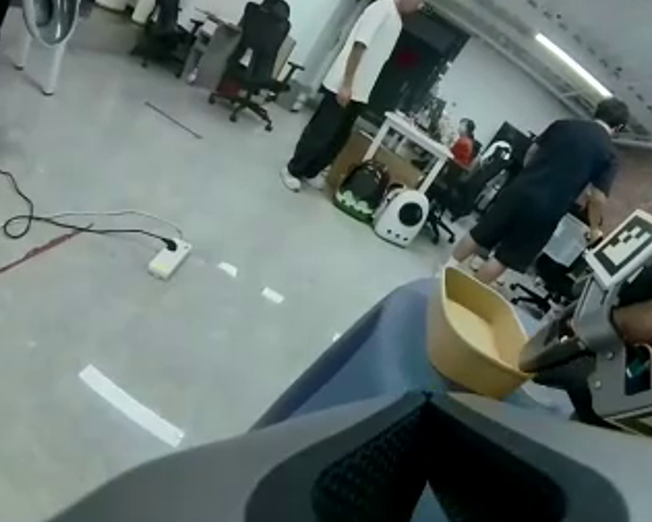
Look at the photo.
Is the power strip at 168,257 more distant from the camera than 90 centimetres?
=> yes
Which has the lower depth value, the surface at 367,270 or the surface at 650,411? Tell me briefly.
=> Closer: the surface at 650,411
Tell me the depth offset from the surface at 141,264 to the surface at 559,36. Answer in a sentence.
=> I'd say 143.1 centimetres.
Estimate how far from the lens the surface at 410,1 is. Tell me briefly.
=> Looks like 160.6 centimetres.
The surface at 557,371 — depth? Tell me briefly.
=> 21.2 centimetres.
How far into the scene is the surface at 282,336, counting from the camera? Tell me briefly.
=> Around 113.0 centimetres.
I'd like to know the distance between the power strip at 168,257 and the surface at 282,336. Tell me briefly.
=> Best guess: 48.7 centimetres.
